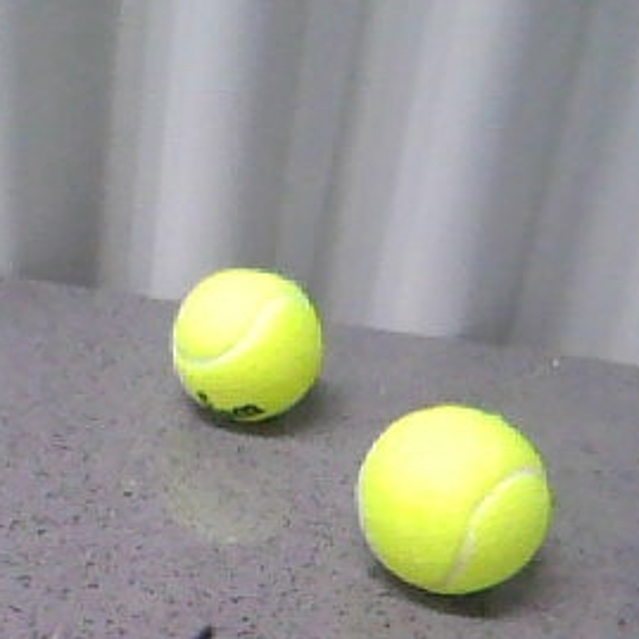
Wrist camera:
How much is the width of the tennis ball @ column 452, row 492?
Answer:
6.5cm.
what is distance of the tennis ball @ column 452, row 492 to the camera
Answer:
39.5cm.
